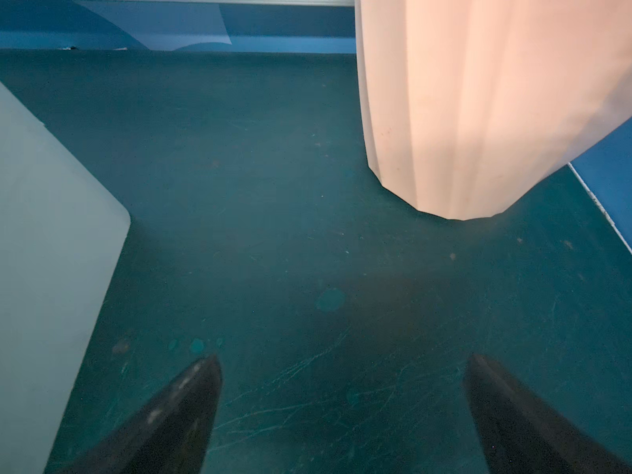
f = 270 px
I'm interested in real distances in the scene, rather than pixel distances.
distance from the spot at pixel x=598, y=217 to the spot at pixel x=145, y=252 is roughly 37.3 cm
distance from the spot at pixel x=447, y=249 to the spot at pixel x=282, y=385 is roughly 14.6 cm
distance from the spot at pixel x=170, y=403 to the spot at pixel x=375, y=117 is roughly 17.4 cm
Measured from the camera, the spot at pixel x=145, y=252 is 20.7 cm away.
The picture puts the spot at pixel x=282, y=385 at a depth of 15.9 cm.
The camera sees the spot at pixel x=472, y=32 at a depth of 9.6 cm.
Relative to the camera, the spot at pixel x=447, y=249 sits at a depth of 19.9 cm.
